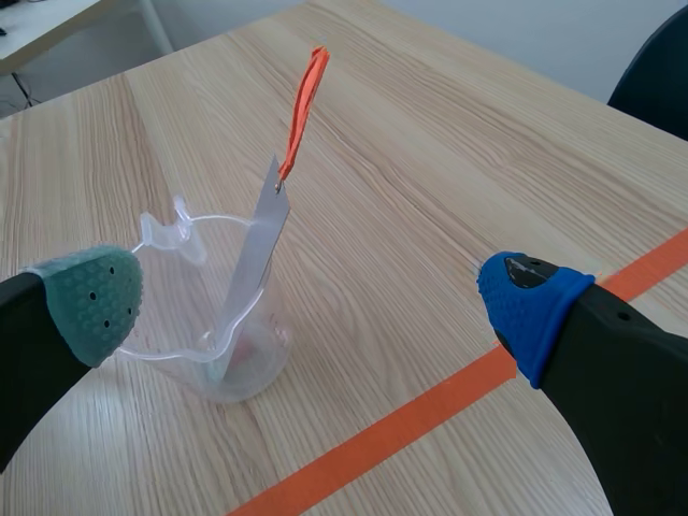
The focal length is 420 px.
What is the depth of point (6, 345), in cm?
7.3
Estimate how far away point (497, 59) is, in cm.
49.3
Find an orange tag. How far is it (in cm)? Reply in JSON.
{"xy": [320, 56], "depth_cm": 16.4}
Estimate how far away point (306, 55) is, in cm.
58.1
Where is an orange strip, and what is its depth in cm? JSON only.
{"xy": [376, 443], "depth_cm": 23.6}
